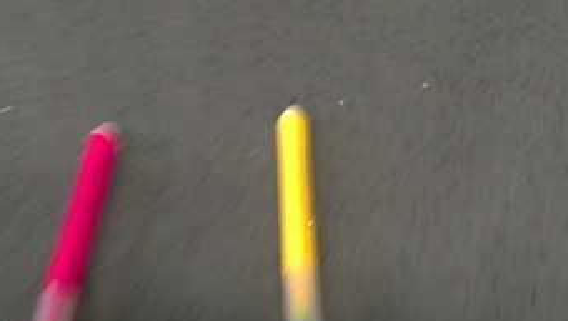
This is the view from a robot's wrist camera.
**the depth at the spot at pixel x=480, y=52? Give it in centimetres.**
43.2 centimetres

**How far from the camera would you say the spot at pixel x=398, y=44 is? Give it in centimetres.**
43.7 centimetres

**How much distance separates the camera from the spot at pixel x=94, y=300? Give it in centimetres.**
32.5 centimetres

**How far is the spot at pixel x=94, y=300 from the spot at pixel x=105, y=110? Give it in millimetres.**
119 millimetres

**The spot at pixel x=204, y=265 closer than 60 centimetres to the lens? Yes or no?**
yes

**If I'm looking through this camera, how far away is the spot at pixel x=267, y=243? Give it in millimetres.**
345 millimetres

